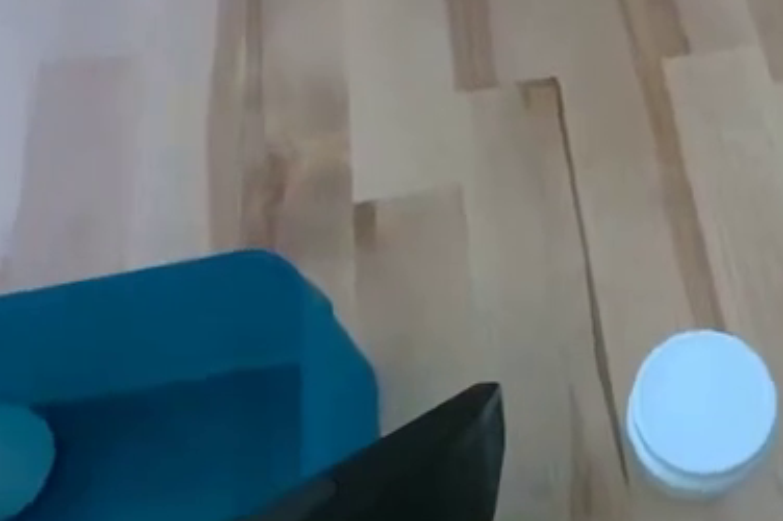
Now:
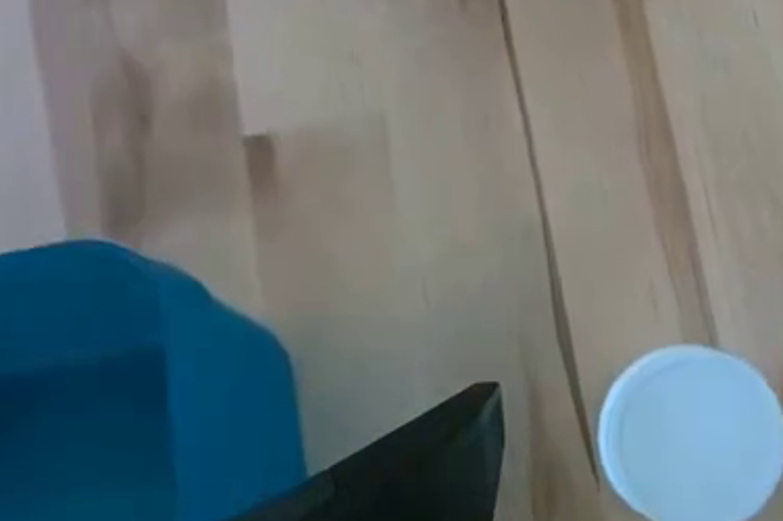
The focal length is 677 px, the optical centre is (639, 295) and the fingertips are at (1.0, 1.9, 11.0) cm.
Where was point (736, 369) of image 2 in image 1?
[740, 353]
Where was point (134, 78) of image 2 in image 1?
[274, 161]
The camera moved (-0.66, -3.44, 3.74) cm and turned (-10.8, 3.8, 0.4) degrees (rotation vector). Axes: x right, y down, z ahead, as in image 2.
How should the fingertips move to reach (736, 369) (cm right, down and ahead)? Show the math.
Same point in image 1: (740, 353)
Lens distortion: small
Corrected for the turn = (740, 353) rotated by (10.8, -3.8, -0.4) degrees = (694, 224)
Disparity in y = 224 - 369 = -145 px
Pixels from centre = 224 - 295 = -71 px
Depth = (focal length * move down - pixels from centre * move ahead) / disparity = (677 * (-3.44) - (-71) * 3.74) / (-145) = (-2328.88 - (-265.54)) / (-145) = -2063.34 / (-145) = 14.2 cm
Right of the camera = (x - centre x) * depth / focal length = (736 - 639) * 14.2 / 677 = 2.0 cm
Down from the camera = (y - centre y) * depth / focal length = (369 - 295) * 14.2 / 677 = 1.6 cm
Offset = (right, down, depth) - fingertips = (2.0, 1.6, 14.2) - (1.0, 1.9, 11.0) = (1.0, -0.3, 3.2) cm
Between the fingers? no
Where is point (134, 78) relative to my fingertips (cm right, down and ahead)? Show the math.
Same point in image 1: (274, 161)
Lens distortion: small
Corrected for the turn = (274, 161) rotated by (10.8, -3.8, -0.4) degrees = (188, 16)
Disparity in y = 16 - 78 = -62 px
Pixels from centre = 16 - 295 = -279 px
Depth = (focal length * move down - pixels from centre * move ahead) / disparity = (677 * (-3.44) - (-279) * 3.74) / (-62) = (-2328.88 - (-1043.46)) / (-62) = -1285.42 / (-62) = 20.7 cm
Right of the camera ≈ -15.6 cm
Down from the camera ≈ -6.8 cm
Offset = (right, down, depth) - fingertips = (-15.6, -6.8, 20.7) - (1.0, 1.9, 11.0) = (-16.6, -8.7, 9.7) cm
Between the fingers? no
